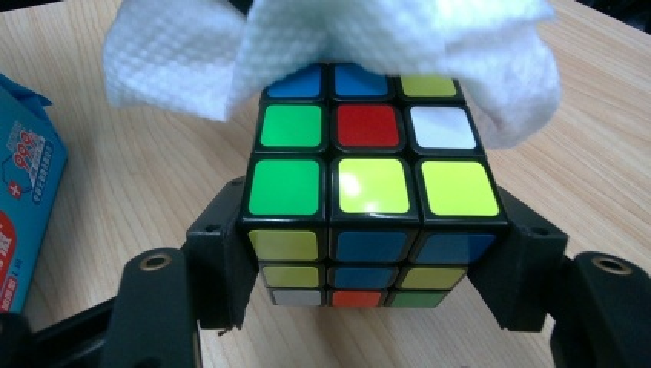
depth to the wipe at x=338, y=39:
8.0 cm
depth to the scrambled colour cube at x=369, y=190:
6.3 cm
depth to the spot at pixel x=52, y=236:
15.7 cm
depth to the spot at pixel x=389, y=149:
6.9 cm
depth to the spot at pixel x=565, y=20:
29.7 cm
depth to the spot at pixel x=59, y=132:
19.9 cm
